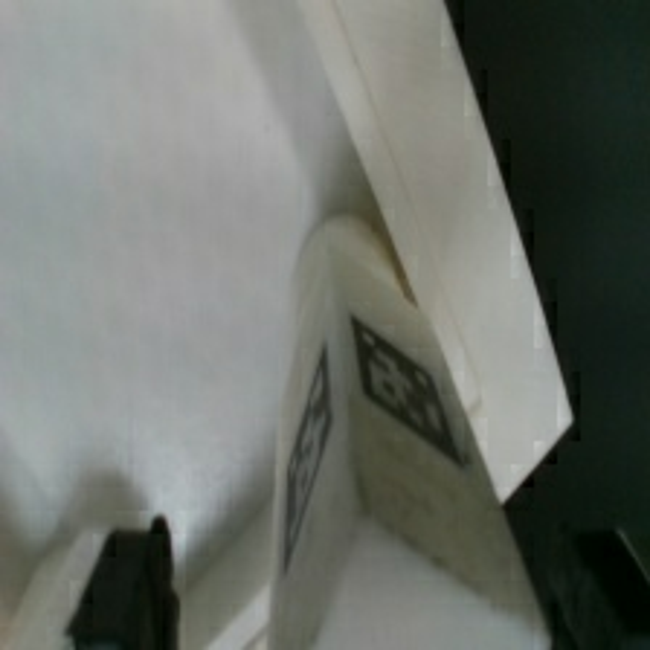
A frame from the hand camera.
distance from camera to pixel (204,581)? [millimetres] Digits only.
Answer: 164
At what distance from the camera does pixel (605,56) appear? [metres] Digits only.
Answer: 0.139
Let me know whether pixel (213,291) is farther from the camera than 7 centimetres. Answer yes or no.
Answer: yes
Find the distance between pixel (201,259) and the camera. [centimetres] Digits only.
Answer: 14.2
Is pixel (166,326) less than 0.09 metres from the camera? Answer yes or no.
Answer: no
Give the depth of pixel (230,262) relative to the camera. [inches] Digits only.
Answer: 5.6
